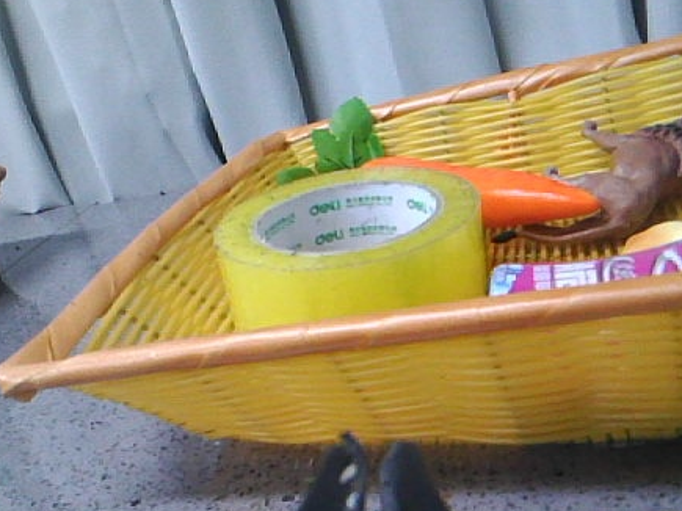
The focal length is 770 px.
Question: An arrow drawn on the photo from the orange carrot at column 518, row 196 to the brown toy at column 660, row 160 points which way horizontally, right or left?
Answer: right

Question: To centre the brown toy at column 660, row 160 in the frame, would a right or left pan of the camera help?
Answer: right

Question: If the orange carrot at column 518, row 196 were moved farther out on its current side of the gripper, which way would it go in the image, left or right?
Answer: right

